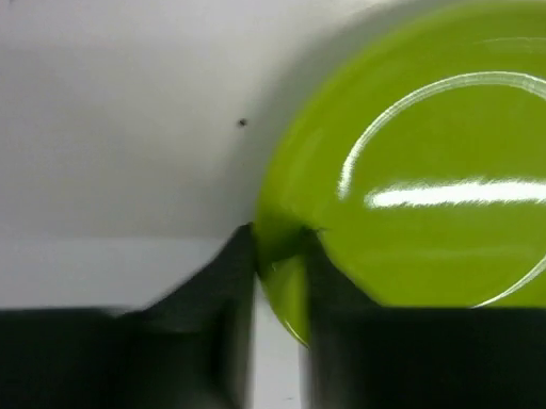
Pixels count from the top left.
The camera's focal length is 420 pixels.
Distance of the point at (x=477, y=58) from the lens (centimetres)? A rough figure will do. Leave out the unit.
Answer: 13
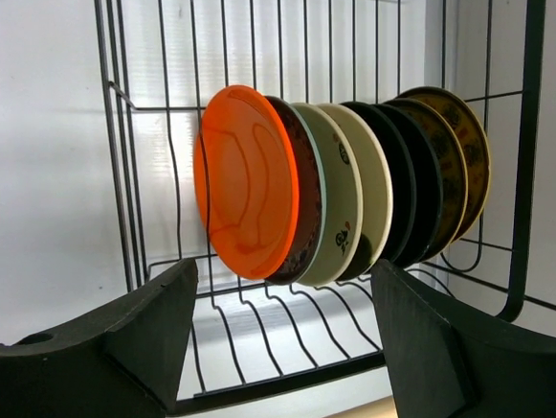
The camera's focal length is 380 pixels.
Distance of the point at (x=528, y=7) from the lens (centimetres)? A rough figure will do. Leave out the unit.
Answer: 29
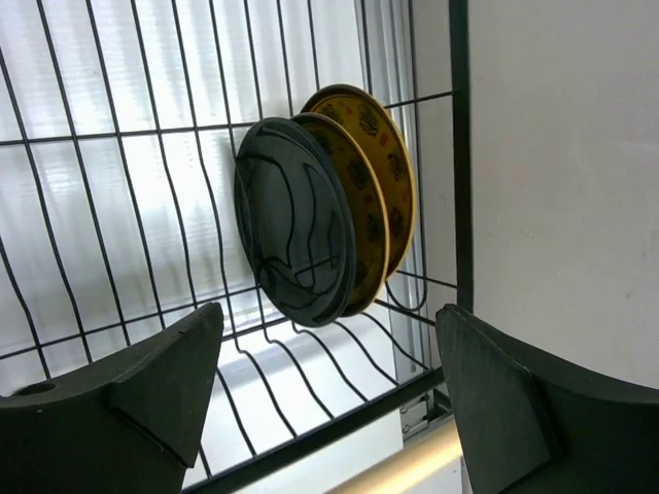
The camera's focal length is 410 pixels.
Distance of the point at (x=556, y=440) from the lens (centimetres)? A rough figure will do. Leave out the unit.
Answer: 7
